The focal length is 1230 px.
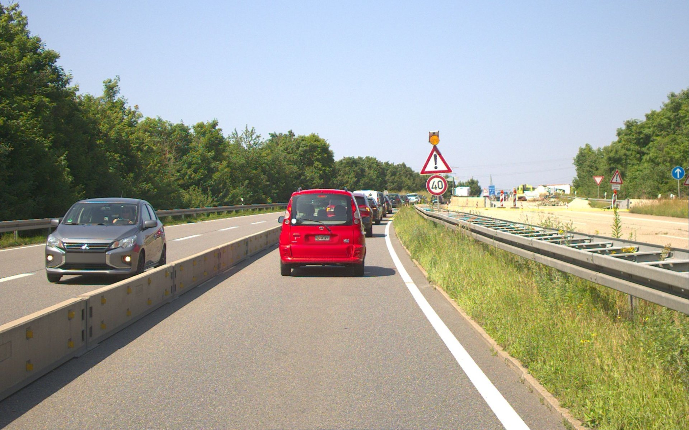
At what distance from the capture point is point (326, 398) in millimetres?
9431

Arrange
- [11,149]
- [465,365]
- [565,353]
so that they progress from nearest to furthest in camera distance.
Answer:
[565,353] → [465,365] → [11,149]

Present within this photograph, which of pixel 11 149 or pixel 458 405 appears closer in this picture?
pixel 458 405

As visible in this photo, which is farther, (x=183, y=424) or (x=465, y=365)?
(x=465, y=365)

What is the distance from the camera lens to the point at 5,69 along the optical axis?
44360mm

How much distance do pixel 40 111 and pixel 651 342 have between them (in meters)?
40.7

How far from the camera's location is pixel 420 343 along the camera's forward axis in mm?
12762

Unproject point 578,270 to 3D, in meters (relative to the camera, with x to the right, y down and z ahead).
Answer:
(2.60, 0.65, 13.52)

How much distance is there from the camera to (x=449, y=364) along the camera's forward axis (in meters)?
11.3

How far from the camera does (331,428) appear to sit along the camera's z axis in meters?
8.18

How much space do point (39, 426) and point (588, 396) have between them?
12.3ft

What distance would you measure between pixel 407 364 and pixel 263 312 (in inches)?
204

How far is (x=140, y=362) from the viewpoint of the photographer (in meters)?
11.3

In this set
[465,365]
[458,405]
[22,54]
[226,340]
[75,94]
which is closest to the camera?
[458,405]

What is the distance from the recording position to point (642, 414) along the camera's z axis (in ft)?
24.2

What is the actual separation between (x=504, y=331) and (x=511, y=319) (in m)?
0.64

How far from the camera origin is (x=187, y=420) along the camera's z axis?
8442mm

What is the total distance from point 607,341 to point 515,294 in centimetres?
428

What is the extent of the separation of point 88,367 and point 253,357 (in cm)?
157

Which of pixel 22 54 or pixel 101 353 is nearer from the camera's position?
pixel 101 353

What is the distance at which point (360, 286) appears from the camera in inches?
812

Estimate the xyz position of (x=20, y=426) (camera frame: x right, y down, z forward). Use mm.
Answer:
(-2148, 1435, 8204)

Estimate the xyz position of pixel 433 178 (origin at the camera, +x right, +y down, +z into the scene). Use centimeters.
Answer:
(322, -112, 4346)
